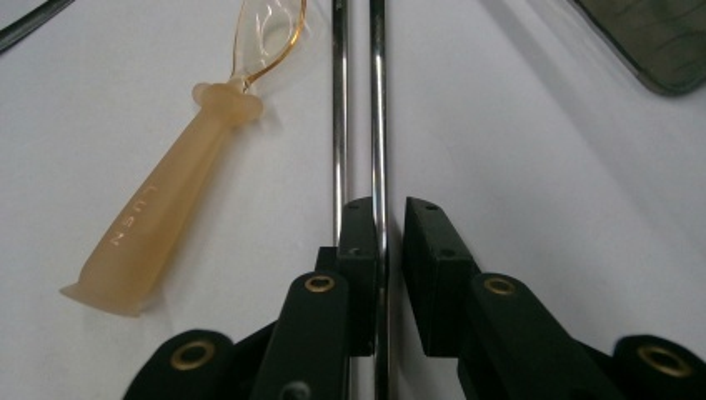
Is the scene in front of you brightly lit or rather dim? It is rather dim, with the pale surface looking greyish.
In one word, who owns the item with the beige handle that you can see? Unknown
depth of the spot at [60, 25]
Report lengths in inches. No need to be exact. 6
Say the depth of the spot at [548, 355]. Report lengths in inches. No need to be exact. 2
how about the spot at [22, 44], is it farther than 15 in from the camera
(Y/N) N.
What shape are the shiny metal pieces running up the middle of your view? They are long, straight and thin, like rods.
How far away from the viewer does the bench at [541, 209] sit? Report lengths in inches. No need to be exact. 4
